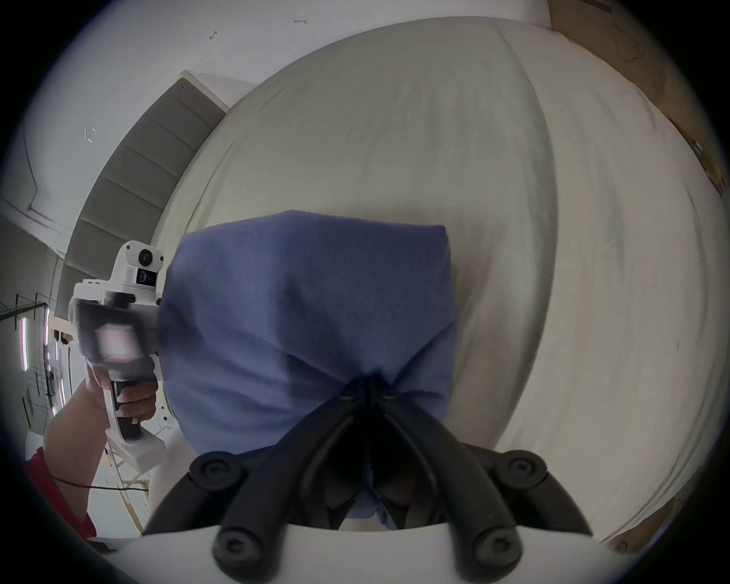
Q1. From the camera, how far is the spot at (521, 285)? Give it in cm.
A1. Its depth is about 8.5 cm.

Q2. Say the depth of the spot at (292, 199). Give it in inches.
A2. The camera is 6.4 in from the spot at (292, 199).

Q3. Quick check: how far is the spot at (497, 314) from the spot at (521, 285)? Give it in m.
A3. That's roughly 0.019 m.

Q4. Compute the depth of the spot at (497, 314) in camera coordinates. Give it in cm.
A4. The camera is 8.7 cm from the spot at (497, 314).

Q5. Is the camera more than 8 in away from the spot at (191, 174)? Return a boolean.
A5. True

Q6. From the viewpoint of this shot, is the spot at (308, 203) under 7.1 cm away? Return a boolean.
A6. False

